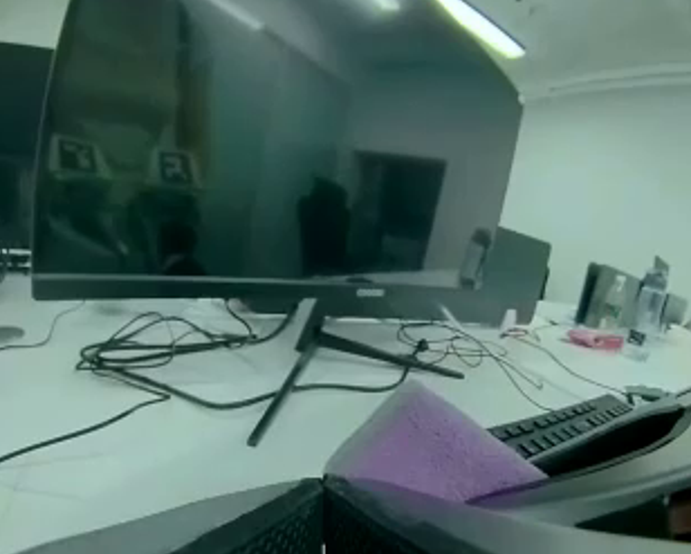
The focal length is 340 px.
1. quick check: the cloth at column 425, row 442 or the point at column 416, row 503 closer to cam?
The point at column 416, row 503, it seems.
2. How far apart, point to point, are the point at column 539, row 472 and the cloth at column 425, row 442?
~4.9 cm
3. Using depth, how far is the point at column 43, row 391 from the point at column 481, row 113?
The distance is about 60.5 cm.
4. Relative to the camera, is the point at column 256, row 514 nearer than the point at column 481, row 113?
yes
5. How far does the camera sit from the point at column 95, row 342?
Looks like 33.4 cm.
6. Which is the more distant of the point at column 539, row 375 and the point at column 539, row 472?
The point at column 539, row 375 lies farther out.
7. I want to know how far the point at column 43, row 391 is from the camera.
Depth: 21.9 cm.
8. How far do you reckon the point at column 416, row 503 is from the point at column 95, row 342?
My estimate is 40.4 cm.
